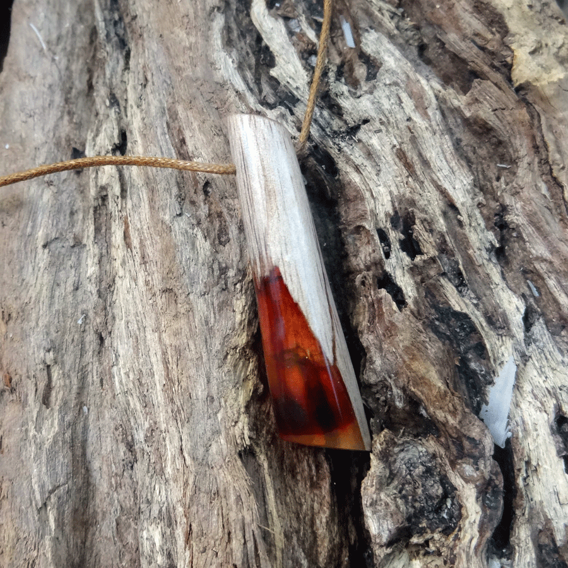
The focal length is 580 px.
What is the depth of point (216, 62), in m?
0.113
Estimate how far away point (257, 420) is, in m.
0.088
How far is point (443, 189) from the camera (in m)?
0.095
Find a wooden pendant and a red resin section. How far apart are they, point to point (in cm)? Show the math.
Wooden pendant: at (294, 294), depth ≈ 8.6 cm
Red resin section: at (301, 373), depth ≈ 8.4 cm
Offset across the image ≈ 1.2 cm
Depth offset = 8.6 - 8.4 = 0.2 cm
Total distance = √(offset across the image² + depth offset²) = √(1.2² + 0.2²) = 1.2 cm
